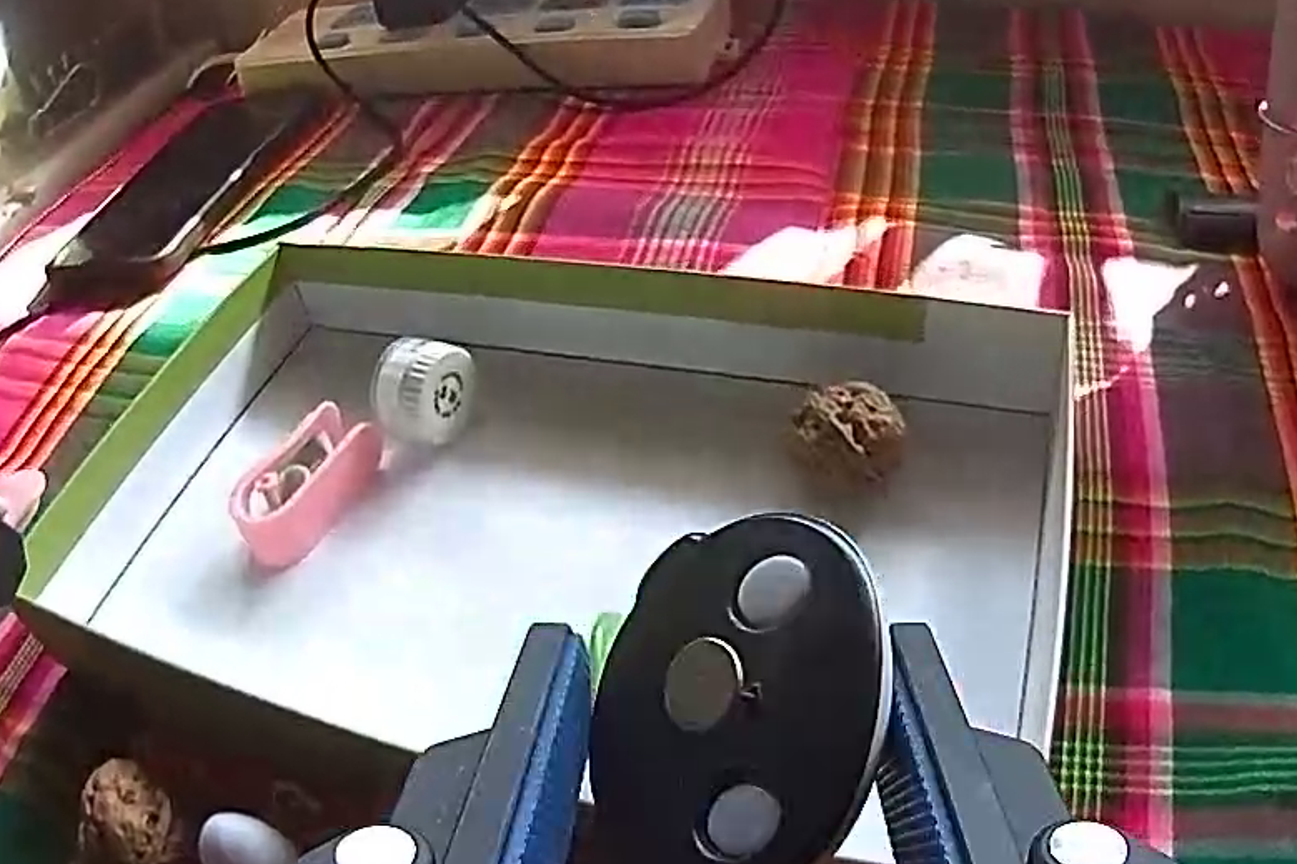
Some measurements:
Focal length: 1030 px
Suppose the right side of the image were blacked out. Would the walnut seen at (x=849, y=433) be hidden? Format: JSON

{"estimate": "yes"}

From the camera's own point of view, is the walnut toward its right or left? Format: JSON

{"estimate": "right"}

